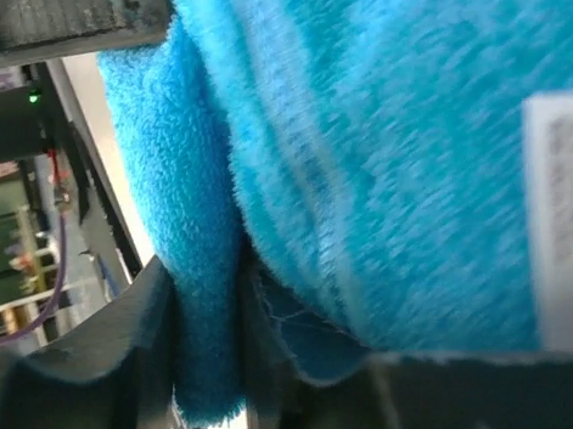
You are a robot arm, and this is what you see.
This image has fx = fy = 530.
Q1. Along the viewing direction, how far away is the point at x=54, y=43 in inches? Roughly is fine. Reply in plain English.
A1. The point at x=54, y=43 sits about 5 inches away.

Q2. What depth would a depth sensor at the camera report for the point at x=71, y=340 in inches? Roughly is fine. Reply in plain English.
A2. Approximately 3 inches.

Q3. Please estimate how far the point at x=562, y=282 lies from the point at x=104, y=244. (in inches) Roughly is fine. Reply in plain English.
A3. Roughly 14 inches in a straight line.

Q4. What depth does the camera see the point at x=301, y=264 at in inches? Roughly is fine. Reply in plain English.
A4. Depth: 4 inches.

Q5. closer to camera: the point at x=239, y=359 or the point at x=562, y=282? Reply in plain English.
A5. The point at x=562, y=282, I think.

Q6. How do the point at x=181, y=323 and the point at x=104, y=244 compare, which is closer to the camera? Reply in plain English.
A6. the point at x=181, y=323

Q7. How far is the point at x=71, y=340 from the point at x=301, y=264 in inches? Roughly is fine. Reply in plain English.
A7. They're about 2 inches apart.

